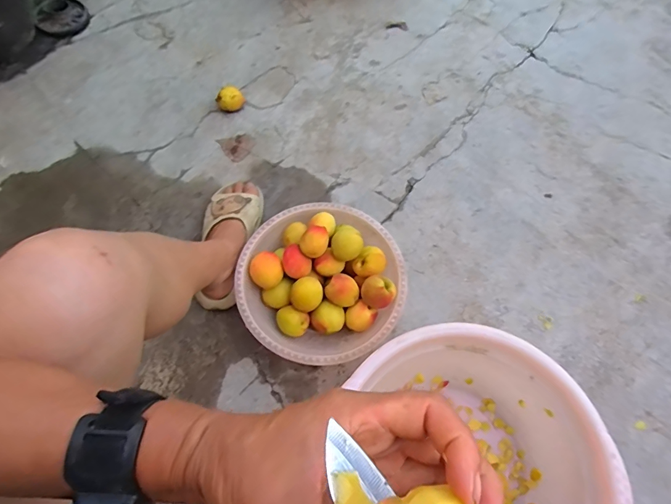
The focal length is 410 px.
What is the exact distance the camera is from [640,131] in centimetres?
91.6

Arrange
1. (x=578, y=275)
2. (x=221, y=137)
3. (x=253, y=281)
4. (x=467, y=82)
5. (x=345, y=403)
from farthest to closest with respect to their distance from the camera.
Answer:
1. (x=467, y=82)
2. (x=221, y=137)
3. (x=578, y=275)
4. (x=253, y=281)
5. (x=345, y=403)

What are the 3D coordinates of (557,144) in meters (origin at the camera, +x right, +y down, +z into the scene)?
(0.492, -0.238, 0.891)

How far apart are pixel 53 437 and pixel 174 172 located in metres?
0.693

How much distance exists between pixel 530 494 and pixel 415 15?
1.068m

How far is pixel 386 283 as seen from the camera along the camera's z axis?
64.8 cm

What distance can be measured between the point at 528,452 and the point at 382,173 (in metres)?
0.565

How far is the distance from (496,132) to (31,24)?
3.568 ft

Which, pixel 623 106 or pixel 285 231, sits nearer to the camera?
pixel 285 231

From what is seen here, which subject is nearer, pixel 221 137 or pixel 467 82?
pixel 221 137

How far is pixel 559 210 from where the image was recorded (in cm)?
82.4

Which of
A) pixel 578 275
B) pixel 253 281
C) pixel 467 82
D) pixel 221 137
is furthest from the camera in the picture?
pixel 467 82

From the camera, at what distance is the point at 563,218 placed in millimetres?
817

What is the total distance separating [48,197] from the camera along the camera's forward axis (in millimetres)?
775

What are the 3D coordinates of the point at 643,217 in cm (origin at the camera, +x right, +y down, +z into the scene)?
(62.7, -7.0, 81.8)

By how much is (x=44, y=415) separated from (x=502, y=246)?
2.484 feet

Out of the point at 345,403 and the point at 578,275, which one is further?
the point at 578,275

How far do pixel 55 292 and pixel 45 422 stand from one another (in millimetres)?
98

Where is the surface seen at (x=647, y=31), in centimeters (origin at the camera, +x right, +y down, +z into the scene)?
(79.9, -56.5, 102.9)

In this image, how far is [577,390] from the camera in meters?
0.550

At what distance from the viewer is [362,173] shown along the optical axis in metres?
0.852

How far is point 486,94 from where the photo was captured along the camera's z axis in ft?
3.085

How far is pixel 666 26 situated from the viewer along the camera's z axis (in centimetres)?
103.8
